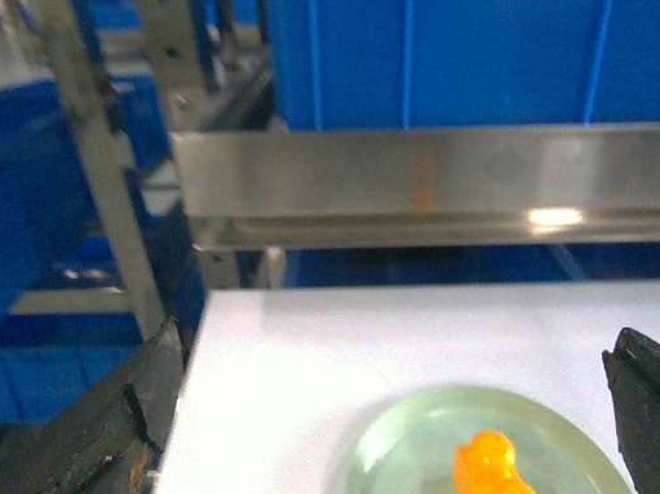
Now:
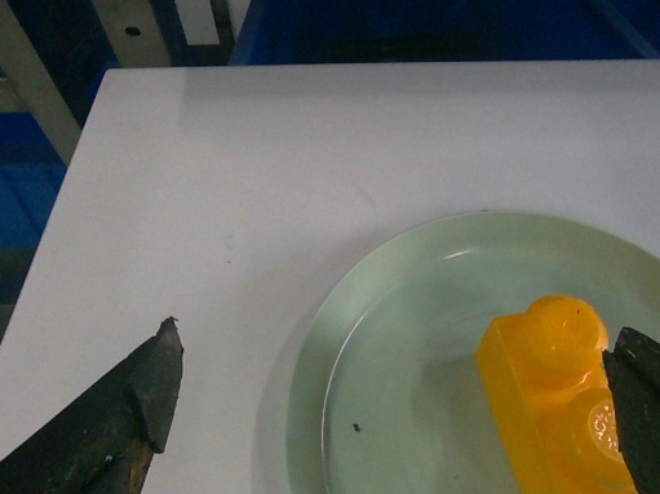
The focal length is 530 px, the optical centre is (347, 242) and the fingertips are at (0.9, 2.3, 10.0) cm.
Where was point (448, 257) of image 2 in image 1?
[432, 415]
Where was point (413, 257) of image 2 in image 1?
[412, 416]
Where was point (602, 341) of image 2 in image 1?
[511, 451]
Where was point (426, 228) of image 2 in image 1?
[418, 396]
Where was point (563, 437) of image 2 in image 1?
out of view
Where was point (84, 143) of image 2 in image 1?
[199, 340]
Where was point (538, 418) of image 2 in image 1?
out of view
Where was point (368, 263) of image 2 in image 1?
[385, 419]
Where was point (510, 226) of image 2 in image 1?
[469, 395]
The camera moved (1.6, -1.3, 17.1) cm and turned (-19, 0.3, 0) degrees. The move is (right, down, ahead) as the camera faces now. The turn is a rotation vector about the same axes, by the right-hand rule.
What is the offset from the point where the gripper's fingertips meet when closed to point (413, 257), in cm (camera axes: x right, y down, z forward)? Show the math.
Match in image 1: (412, 416)
Lens distortion: small
Without the rotation = (412, 416) rotated by (19, -0.3, 0) degrees = (406, 234)
Parallax in y = 234 - 257 = -23 px
Pixels from centre = 234 - 242 = -8 px
Depth = (focal length · move down - pixels from centre · move ahead) / parallax = (530 · (-1.3) - (-8) · 17.1) / (-23) = (-689 - (-136.8)) / (-23) = -552.2 / (-23) = 24.0 cm
Right of the camera = (x - centre x) · depth / focal length = (413 - 347) · 24.0 / 530 = 3.0 cm
Down from the camera = (y - centre y) · depth / focal length = (257 - 242) · 24.0 / 530 = 0.7 cm
From the fingertips = (right, down, depth) - fingertips = (3.0, 0.7, 24.0) - (0.9, 2.3, 10.0) = (2.1, -1.6, 14.0) cm
Between the fingers? no
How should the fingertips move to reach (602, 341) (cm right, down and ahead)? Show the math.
Match in image 1: (511, 451)
Lens distortion: small
Without the rotation = (511, 451) rotated by (19, -0.3, 0) degrees = (497, 265)
Parallax in x = 497 - 602 = -105 px
Pixels from centre = 497 - 347 = 150 px
Depth = (focal length · move right - pixels from centre · move ahead) / parallax = (530 · 1.6 - 150 · 17.1) / (-105) = (848 - 2565) / (-105) = -1717 / (-105) = 16.4 cm
Right of the camera = (x - centre x) · depth / focal length = (602 - 347) · 16.4 / 530 = 7.9 cm
Down from the camera = (y - centre y) · depth / focal length = (341 - 242) · 16.4 / 530 = 3.1 cm
From the fingertips = (right, down, depth) - fingertips = (7.9, 3.1, 16.4) - (0.9, 2.3, 10.0) = (7.0, 0.8, 6.4) cm
Between the fingers? no
